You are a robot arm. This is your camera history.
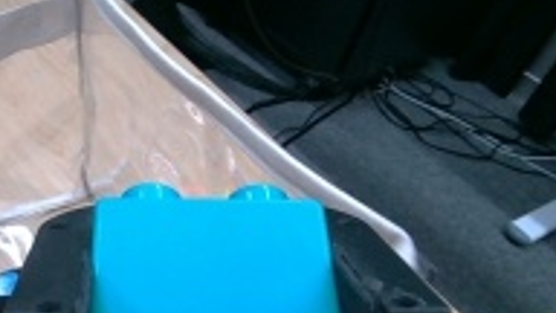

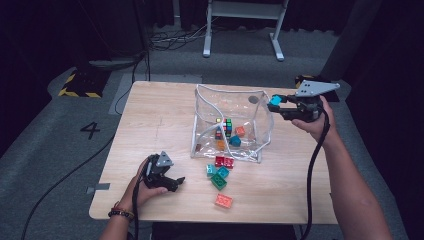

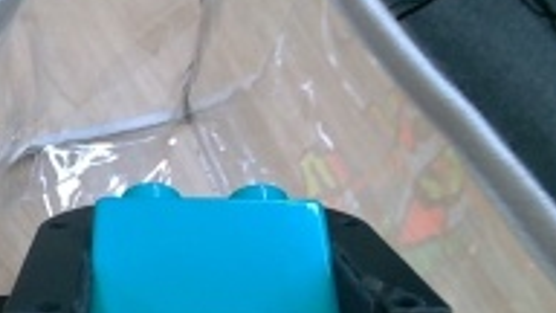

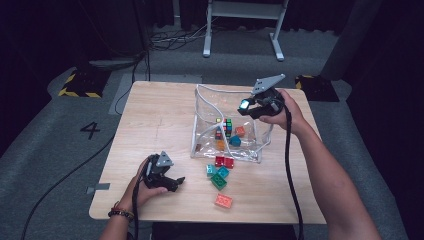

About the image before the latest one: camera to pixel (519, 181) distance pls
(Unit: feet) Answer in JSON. {"value_ft": 0.4}
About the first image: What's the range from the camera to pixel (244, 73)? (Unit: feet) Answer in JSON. {"value_ft": 5.7}
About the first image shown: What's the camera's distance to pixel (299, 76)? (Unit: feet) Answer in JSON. {"value_ft": 5.7}
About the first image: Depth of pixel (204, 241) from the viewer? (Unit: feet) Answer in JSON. {"value_ft": 0.3}
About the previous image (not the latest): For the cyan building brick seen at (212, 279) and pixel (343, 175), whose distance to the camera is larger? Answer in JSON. {"value": "pixel (343, 175)"}
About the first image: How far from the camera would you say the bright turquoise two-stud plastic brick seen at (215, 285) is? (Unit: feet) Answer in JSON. {"value_ft": 0.3}
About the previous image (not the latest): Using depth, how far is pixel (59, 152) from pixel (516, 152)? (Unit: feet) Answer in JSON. {"value_ft": 4.0}
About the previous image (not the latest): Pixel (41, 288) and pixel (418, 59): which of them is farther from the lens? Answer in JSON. {"value": "pixel (418, 59)"}
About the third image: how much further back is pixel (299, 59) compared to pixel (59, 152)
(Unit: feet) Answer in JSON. {"value_ft": 0.3}
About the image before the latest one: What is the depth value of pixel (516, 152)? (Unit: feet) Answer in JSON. {"value_ft": 4.6}
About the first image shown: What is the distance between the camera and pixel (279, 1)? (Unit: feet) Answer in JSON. {"value_ft": 5.3}
